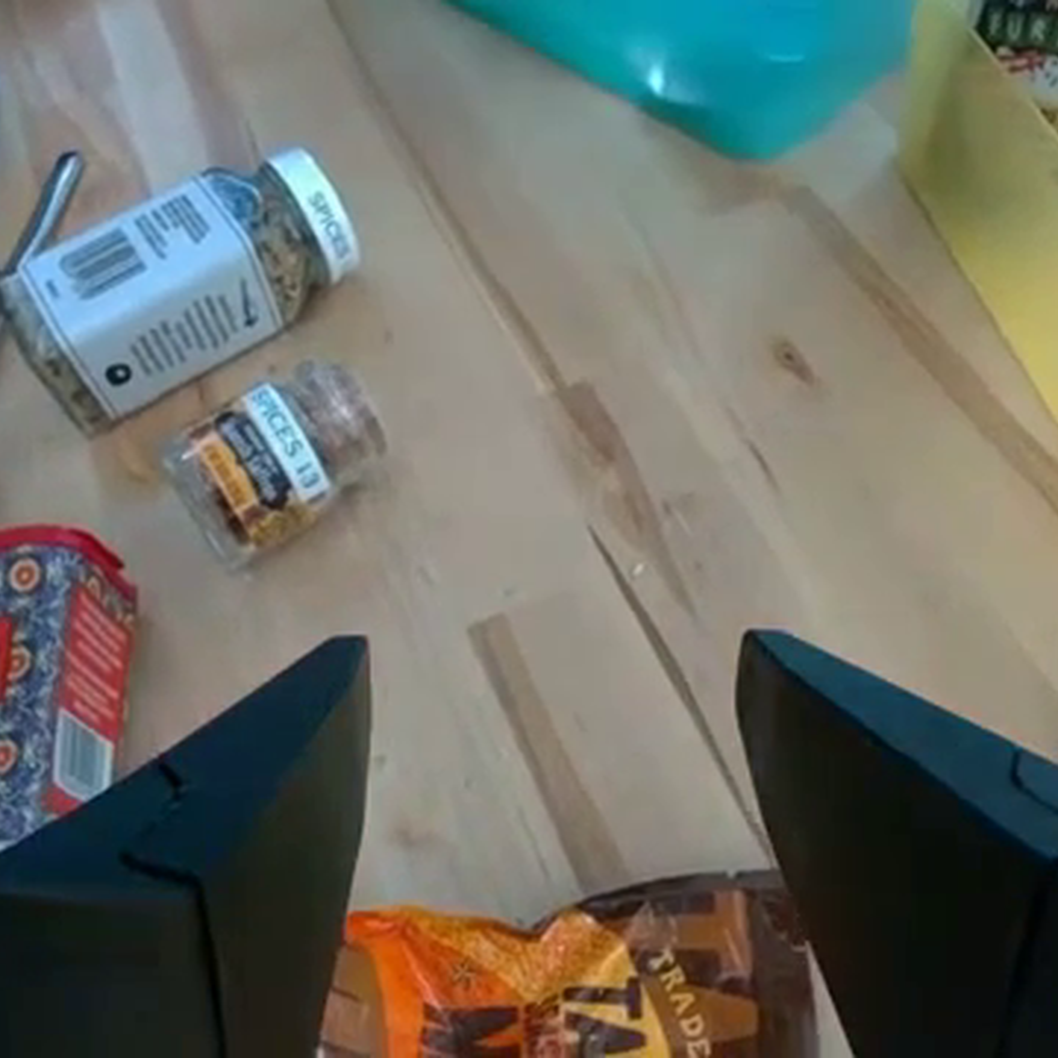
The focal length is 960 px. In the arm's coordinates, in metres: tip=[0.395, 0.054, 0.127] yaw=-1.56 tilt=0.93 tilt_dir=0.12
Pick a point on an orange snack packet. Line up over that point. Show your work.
Orange snack packet: at (562, 985)
Spot straight below the gripper: (611, 905)
Error right in the image ≈ -0.011 m
Error up in the image ≈ -0.017 m
Image right, in the arm's axes = (cos(yaw), sin(yaw)) = (cos(-1.56), sin(-1.56)) = (0.011, -1.000)
Image up, in the arm's axes = (-sin(yaw), cos(yaw)) = (1.000, 0.011)
Move = error right × image right + error up × image up = -0.011 × (0.011, -1.000) + (-0.017) × (1.000, 0.011) = (-0.017, 0.011) m
Target = tip + move = (0.395, 0.054) + (-0.017, 0.011) = (0.378, 0.065) m
Distance to move = √((-0.017)² + 0.011²) = 0.02025 m
Lined up before the move (within 0.02 m)? 0.02025 ≥ 0.02, so no
